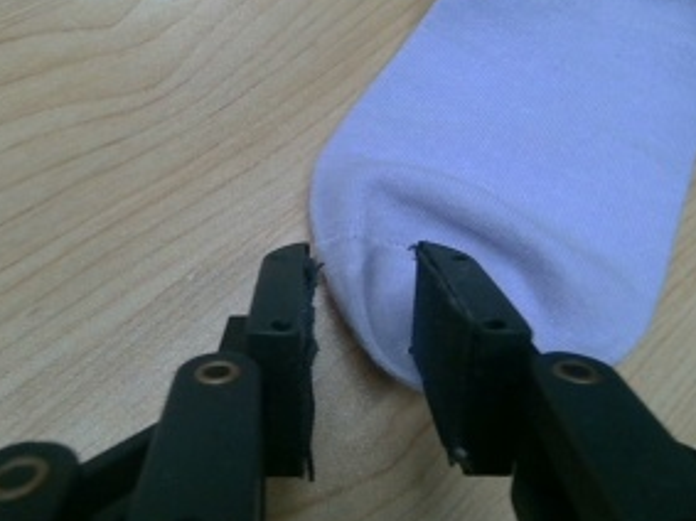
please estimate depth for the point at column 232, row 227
11.9 cm.
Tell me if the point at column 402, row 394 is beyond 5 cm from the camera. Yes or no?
Yes.
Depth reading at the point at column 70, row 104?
12.6 cm.
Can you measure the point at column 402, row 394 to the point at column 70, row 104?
10.4 cm.
